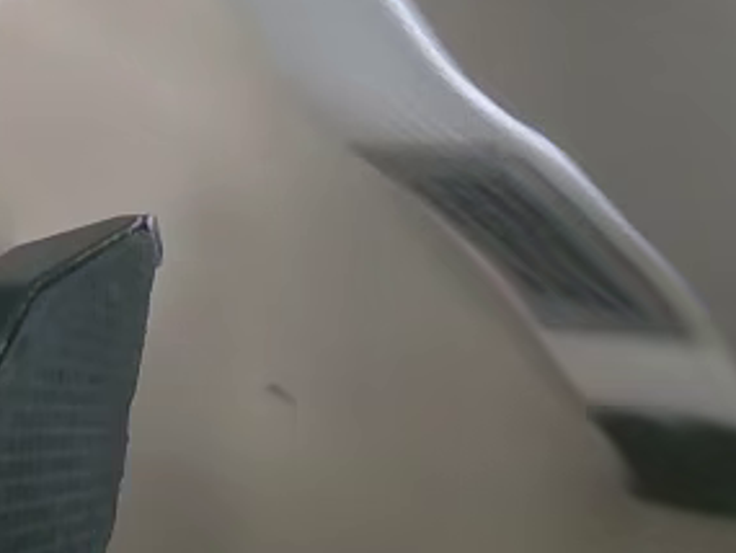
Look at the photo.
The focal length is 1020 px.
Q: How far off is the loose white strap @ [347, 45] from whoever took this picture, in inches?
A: About 4 inches.
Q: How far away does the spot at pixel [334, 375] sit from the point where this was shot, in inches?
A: It's about 6 inches away.
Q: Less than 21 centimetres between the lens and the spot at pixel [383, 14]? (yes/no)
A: yes
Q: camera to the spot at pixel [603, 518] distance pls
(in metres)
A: Maybe 0.16 metres.
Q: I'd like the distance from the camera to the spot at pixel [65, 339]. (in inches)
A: 3 inches, roughly.
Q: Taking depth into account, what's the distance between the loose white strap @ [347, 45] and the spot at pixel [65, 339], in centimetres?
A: It's about 4 centimetres.
